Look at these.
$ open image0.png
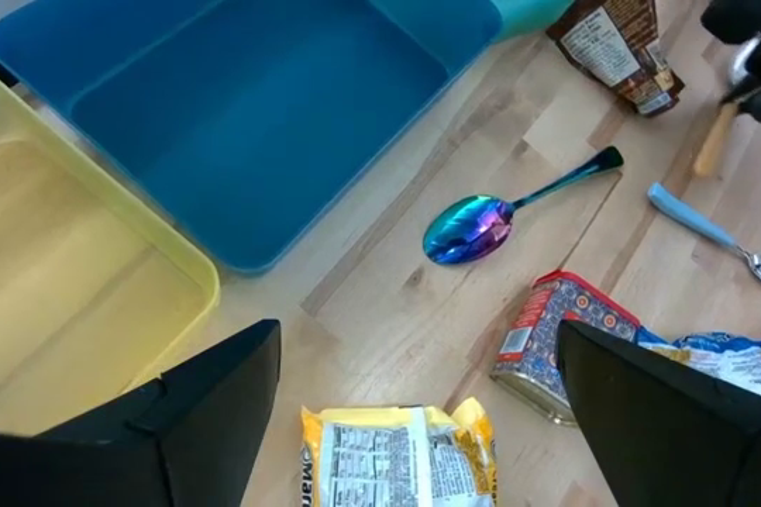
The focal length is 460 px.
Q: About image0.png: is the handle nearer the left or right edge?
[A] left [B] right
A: B
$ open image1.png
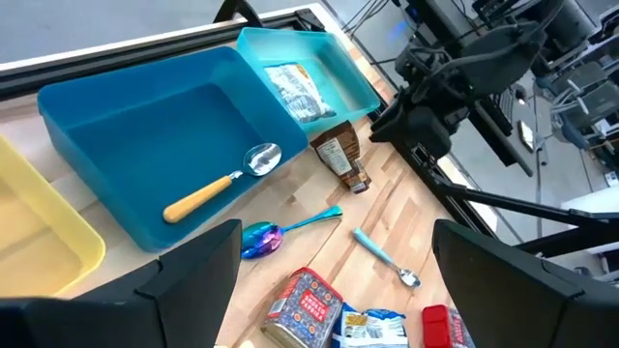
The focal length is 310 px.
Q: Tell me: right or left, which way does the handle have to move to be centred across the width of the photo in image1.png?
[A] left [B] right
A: B
